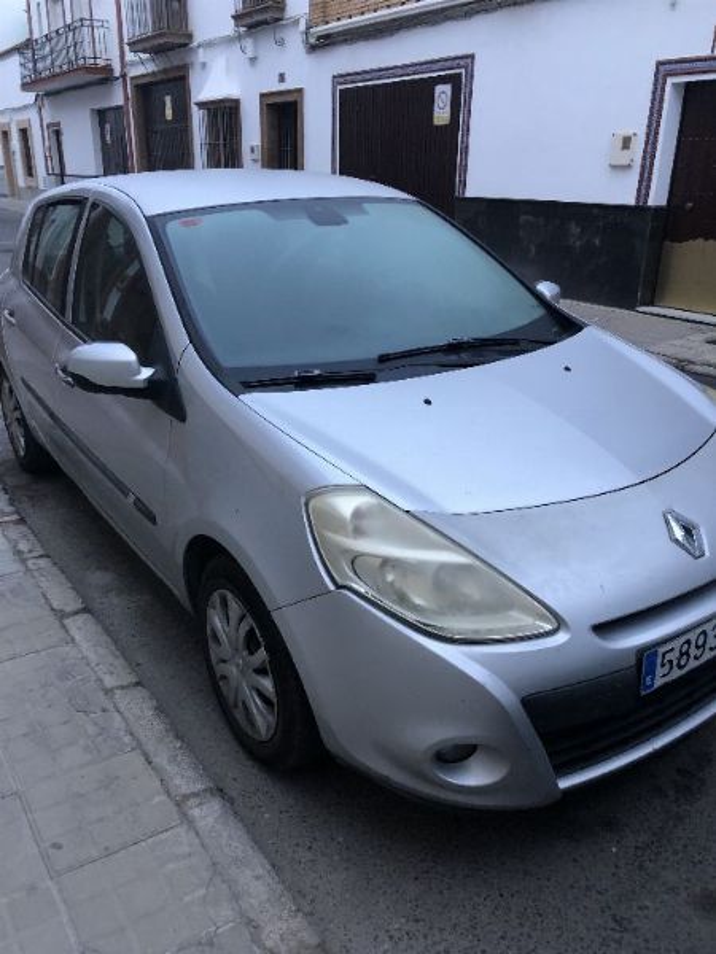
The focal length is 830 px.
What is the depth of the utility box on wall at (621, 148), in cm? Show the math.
Edge pixels: (622, 132), (622, 168)
True size ≈ 38.2 cm
Size in pixels = 168 - 132 = 36 px
Distance = focal length × true size / size in pixels = 830 × 38.2 / 36 = 880.7 cm
